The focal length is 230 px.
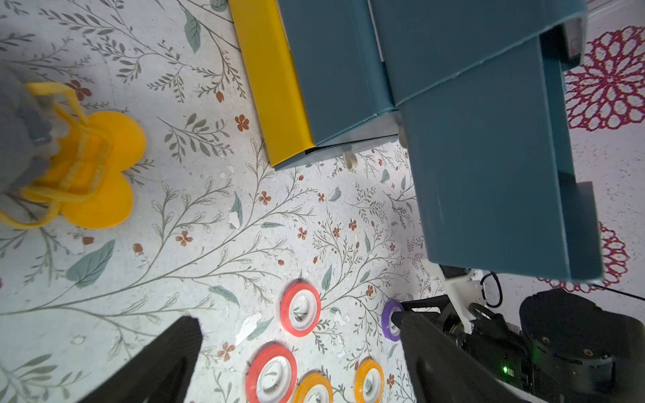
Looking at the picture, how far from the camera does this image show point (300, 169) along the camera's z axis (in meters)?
0.28

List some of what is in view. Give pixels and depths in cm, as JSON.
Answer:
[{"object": "yellow toy", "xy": [101, 168], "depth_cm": 15.9}]

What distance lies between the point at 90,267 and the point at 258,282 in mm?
130

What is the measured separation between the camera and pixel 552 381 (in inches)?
8.70

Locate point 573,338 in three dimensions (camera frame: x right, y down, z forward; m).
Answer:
(0.231, 0.112, 0.194)

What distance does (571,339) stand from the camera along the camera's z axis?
7.66 inches

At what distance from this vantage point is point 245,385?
21.0 cm

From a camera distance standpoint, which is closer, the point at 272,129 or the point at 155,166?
the point at 155,166

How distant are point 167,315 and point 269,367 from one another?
0.11 m

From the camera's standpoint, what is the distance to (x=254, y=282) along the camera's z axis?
0.741 feet

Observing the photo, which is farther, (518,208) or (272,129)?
(272,129)

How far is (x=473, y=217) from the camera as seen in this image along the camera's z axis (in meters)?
0.12

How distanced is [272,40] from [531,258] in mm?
227

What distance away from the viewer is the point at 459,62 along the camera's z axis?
10.5 cm

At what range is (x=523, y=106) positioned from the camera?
9.5cm

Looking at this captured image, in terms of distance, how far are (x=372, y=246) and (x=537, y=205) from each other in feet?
0.82

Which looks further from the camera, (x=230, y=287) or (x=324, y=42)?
(x=230, y=287)

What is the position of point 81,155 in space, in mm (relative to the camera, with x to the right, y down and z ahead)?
(-152, -28, 153)
